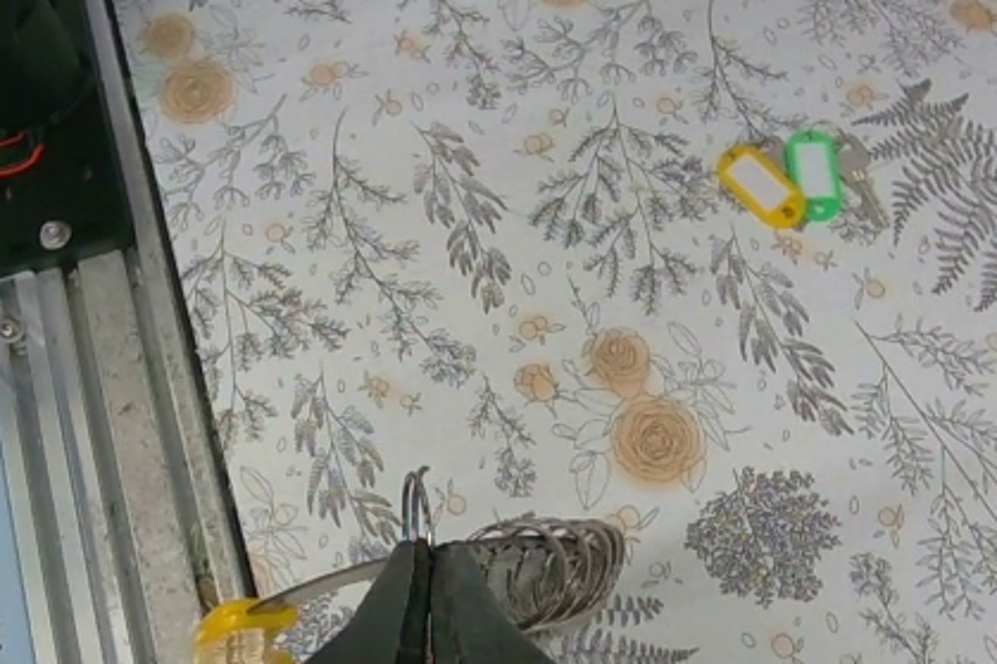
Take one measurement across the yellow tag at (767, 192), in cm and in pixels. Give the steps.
Actual span: about 4.8 cm
Edge pixels: (727, 152), (798, 223)
Span in the image = sqrt((798 - 727)^2 + (223 - 152)^2) = 100 px
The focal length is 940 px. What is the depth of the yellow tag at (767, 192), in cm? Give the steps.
Depth = focal length * actual span / span in the image = 940 * 4.8 / 100 = 45.1 cm
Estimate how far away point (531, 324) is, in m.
0.423
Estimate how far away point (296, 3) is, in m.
0.490
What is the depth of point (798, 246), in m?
0.431
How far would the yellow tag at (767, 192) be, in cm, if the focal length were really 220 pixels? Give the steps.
Depth = focal length * actual span / span in the image = 220 * 4.8 / 100 = 10.6 cm
